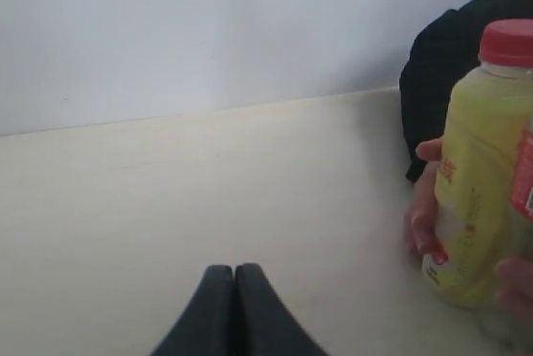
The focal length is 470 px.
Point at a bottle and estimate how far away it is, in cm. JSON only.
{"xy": [493, 101], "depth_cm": 28.1}
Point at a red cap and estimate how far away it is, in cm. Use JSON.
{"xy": [509, 43], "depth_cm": 27.6}
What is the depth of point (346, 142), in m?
0.581
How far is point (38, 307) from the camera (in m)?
0.379
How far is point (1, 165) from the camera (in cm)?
58.5
